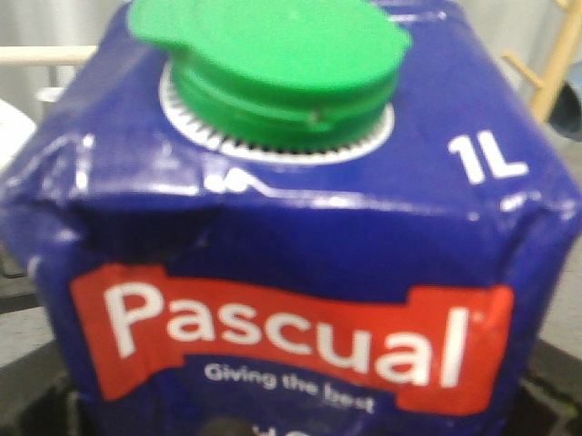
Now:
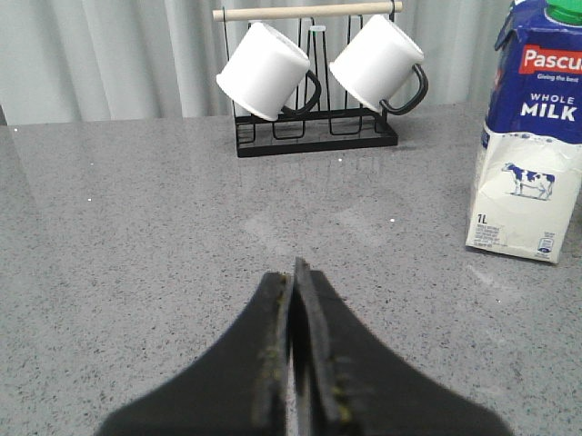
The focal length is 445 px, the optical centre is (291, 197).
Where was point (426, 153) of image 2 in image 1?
hidden
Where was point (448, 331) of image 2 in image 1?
out of view
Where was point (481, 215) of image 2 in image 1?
out of view
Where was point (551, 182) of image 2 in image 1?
out of view
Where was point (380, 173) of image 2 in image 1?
hidden
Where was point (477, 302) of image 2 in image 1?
out of view
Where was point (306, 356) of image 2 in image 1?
on the gripper
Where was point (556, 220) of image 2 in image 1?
out of view
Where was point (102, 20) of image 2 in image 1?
out of view
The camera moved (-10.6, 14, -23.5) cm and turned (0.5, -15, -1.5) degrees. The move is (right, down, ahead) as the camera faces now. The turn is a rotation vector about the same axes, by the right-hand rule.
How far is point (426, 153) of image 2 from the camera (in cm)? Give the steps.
In image 1: hidden, so can't triangulate
Depth ≈ 60.0 cm
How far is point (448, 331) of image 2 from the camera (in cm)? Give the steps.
In image 1: out of view, so can't triangulate
Depth ≈ 32.5 cm
